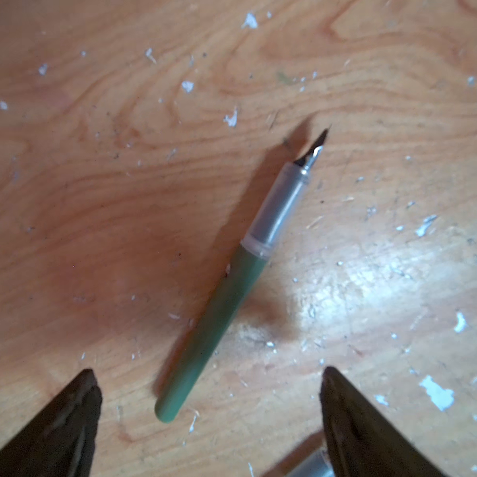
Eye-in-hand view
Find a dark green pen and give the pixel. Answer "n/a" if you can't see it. (231, 297)
